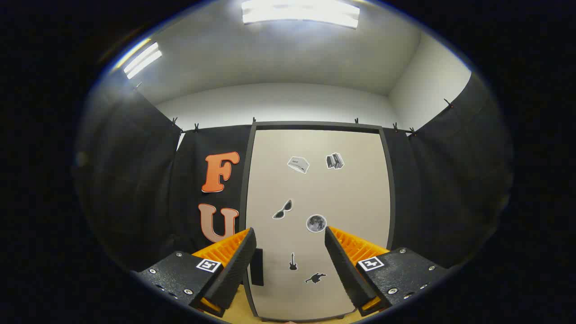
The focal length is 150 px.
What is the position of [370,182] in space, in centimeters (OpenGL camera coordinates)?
(18.3, -4.1, -31.3)

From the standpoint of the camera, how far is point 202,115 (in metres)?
1.593

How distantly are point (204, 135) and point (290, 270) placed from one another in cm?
120.9

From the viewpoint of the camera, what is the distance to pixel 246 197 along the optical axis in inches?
12.50

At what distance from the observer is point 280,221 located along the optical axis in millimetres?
296

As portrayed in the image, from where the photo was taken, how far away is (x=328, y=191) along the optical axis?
313 mm

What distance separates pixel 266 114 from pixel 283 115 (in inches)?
8.03

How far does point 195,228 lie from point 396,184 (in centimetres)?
149.7

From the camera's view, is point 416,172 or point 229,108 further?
point 229,108

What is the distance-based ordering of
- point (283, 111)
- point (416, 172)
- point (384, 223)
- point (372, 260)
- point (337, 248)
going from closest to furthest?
point (372, 260)
point (337, 248)
point (384, 223)
point (416, 172)
point (283, 111)

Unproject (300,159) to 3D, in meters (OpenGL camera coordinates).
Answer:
(0.019, 0.022, -0.342)

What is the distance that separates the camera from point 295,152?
34.8 cm

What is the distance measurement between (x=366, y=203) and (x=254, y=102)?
1.774 metres

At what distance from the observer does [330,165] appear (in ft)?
1.096

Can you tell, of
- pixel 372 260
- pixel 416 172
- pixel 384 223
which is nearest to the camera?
pixel 372 260

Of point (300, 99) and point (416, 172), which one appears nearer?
point (416, 172)

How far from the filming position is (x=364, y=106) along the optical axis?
1570 mm

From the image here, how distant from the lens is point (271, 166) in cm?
33.9

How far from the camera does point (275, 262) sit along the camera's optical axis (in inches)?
10.35

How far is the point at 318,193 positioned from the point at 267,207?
0.117 m

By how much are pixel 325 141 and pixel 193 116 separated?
80.73 inches

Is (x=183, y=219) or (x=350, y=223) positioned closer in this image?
(x=350, y=223)

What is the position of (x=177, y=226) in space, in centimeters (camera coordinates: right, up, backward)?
(-92.2, -53.4, -81.4)
